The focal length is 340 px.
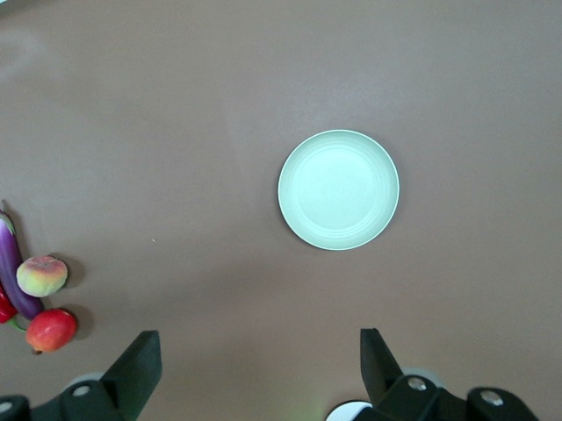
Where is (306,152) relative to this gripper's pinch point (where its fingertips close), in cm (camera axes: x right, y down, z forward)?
(5.5, -17.1, 47.2)

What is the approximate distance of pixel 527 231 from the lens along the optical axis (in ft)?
2.165

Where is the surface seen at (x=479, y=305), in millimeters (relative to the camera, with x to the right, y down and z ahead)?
(400, 191, 685)

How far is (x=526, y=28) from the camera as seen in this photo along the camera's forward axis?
1.983ft

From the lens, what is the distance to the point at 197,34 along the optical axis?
0.617 meters

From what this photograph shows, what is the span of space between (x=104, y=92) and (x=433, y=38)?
2.018 feet

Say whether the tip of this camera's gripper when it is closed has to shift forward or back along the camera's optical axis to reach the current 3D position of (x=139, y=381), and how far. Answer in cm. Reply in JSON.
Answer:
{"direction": "back", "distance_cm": 3.7}

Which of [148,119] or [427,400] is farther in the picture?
[148,119]

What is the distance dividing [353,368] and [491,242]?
1.245 ft

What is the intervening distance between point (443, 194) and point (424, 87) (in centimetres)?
20.4

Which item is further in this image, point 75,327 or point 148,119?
point 75,327

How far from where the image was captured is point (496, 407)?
9.1cm

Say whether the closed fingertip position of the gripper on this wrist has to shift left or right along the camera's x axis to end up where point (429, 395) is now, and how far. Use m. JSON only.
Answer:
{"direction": "right", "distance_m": 0.054}

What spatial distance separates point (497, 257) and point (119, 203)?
755mm

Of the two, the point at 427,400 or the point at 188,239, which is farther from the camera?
the point at 188,239

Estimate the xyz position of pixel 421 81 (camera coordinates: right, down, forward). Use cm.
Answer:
(25.4, -24.1, 62.2)

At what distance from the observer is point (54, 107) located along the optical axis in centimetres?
64.1

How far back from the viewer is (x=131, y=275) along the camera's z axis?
68.9 cm

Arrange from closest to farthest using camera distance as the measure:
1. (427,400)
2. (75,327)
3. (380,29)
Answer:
(427,400)
(380,29)
(75,327)

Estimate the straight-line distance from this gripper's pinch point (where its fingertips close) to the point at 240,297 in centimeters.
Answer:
54.5

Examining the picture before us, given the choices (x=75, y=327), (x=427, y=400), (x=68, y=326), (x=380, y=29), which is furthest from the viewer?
(x=75, y=327)

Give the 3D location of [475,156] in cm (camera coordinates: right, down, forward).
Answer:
(36.5, -10.5, 64.0)

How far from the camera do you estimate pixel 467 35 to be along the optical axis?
1.995ft

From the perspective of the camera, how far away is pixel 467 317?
2.261ft

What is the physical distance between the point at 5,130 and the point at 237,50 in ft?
1.553

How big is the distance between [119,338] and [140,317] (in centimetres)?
6.7

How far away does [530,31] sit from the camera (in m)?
0.605
